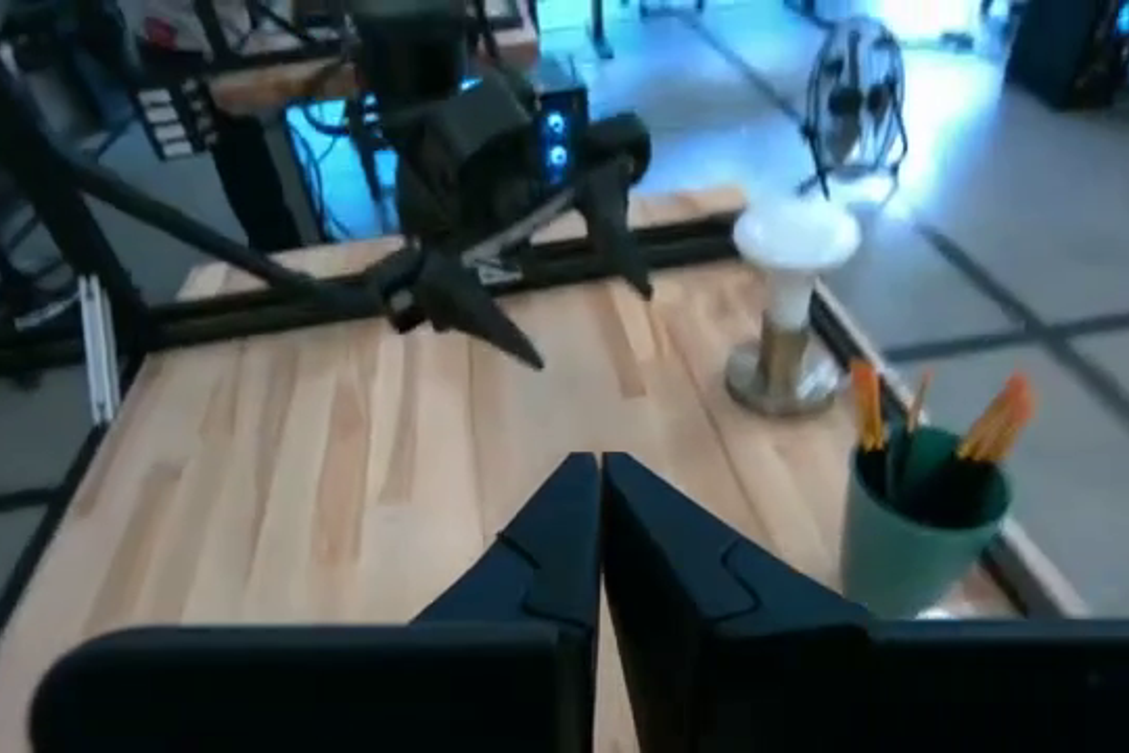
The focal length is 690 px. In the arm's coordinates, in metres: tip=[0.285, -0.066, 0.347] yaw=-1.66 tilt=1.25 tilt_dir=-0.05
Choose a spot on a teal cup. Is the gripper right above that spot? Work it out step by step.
Teal cup: pixel (918, 536)
Spot straight below the gripper: below the image
Error right in the image ≈ 0.164 m
Error up in the image ≈ 0.158 m
Image right, in the arm's axes = (cos(yaw), sin(yaw)) = (cos(-1.66), sin(-1.66)) = (-0.089, -0.996)
Image up, in the arm's axes = (-sin(yaw), cos(yaw)) = (0.996, -0.089)
Move = error right * image right + error up * image up = 0.164 * (-0.089, -0.996) + 0.158 * (0.996, -0.089) = (0.143, -0.177) m
Goal = tip + move = (0.285, -0.066) + (0.143, -0.177) = (0.428, -0.243) m
Distance to move = sqrt(0.143^2 + (-0.177)^2) = 0.228 m
Lined up (within 0.02 m)? 0.228 >= 0.02, so no
